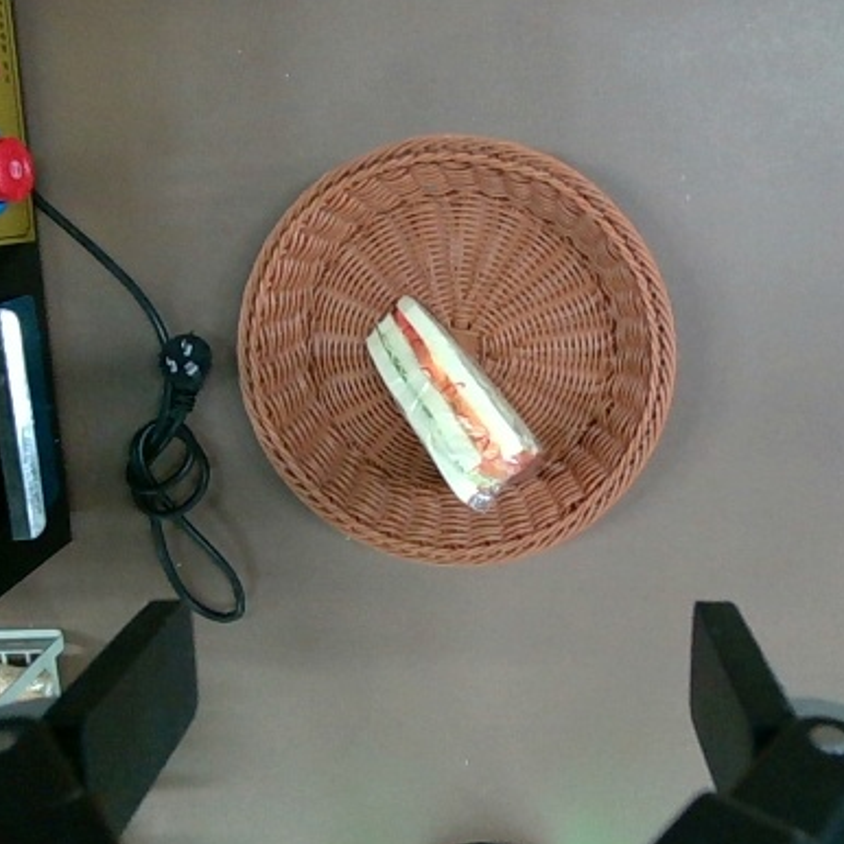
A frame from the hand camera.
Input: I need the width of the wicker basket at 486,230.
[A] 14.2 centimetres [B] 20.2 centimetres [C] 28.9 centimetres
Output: [C]
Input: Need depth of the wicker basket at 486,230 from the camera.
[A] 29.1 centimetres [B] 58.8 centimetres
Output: [B]
